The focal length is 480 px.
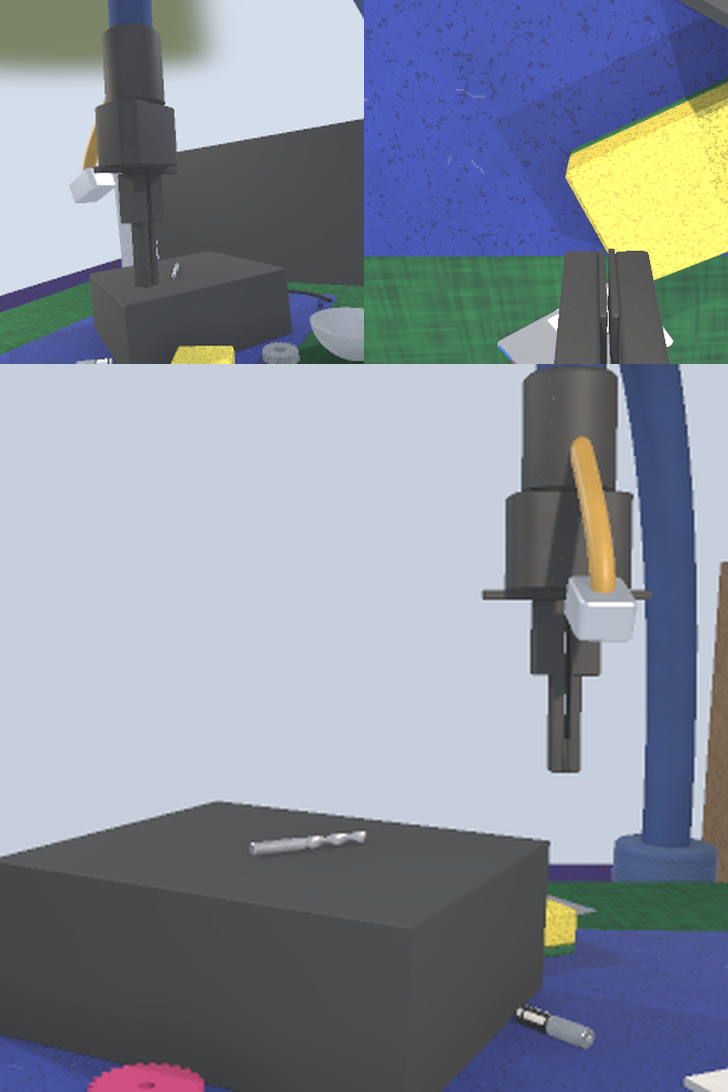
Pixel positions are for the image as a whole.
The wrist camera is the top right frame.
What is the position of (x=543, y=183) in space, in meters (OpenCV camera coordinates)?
(-0.001, 0.001, 0.231)

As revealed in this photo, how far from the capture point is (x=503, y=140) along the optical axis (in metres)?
0.225

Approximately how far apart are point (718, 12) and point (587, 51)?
0.097 m

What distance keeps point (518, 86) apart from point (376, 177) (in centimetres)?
8.4

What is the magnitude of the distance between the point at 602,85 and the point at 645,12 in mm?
35

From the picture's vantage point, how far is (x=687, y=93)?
0.205 metres

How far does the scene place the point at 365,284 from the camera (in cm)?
27.0

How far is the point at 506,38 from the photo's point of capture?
0.206 m

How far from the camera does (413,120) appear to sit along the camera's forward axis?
226mm

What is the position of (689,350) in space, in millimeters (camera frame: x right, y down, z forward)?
(81, 95, 264)

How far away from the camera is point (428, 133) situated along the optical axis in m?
0.228

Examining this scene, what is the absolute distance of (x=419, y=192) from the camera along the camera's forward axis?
24.1 cm

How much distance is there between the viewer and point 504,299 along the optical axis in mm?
264

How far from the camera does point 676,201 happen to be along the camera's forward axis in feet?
0.639

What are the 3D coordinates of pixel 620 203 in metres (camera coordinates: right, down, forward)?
(0.031, 0.009, 0.198)
